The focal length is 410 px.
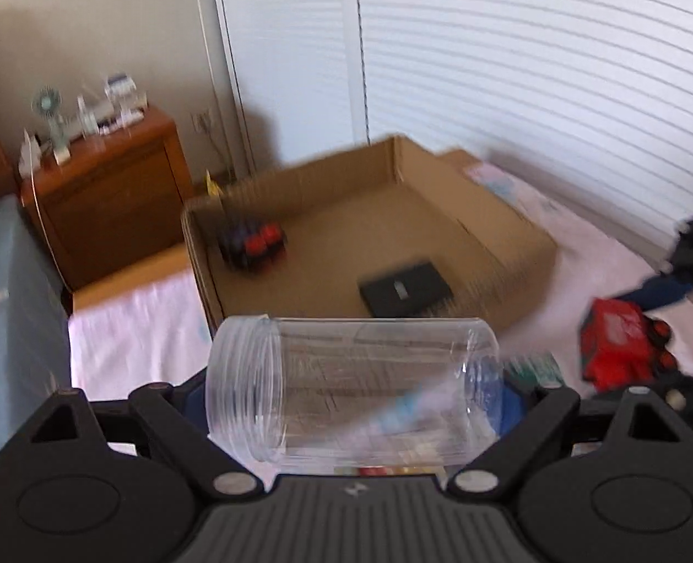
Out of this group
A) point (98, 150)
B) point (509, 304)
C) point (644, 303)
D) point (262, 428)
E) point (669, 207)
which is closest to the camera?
point (262, 428)

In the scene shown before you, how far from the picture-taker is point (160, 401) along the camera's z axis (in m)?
0.089

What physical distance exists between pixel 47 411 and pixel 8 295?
733 millimetres

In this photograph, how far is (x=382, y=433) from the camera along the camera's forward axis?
0.112 metres

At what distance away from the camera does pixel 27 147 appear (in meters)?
0.856

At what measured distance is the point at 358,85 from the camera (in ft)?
2.599

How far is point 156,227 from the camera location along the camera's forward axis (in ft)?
3.602

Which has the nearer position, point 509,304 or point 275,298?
point 509,304

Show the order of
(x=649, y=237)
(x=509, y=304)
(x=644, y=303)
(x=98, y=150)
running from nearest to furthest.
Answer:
(x=644, y=303)
(x=509, y=304)
(x=649, y=237)
(x=98, y=150)

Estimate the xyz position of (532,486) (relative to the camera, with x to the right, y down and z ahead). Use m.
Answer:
(0.030, 0.034, 0.056)

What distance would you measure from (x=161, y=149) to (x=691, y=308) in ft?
3.753

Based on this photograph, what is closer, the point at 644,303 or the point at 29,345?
the point at 644,303

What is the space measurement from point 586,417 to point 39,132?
1.459 meters

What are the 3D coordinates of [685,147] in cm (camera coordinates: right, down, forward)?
(41.3, -15.9, 35.4)

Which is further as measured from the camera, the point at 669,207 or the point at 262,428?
the point at 669,207

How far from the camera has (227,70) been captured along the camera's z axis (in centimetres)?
130.8

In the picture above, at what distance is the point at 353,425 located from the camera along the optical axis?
0.113 meters

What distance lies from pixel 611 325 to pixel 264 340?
158 mm

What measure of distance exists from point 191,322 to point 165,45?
123.9cm

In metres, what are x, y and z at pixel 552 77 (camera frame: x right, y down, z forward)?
(0.281, -0.277, 0.462)

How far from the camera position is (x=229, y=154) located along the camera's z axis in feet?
5.054

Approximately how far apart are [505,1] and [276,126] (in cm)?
93.0

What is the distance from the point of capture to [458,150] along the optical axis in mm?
555
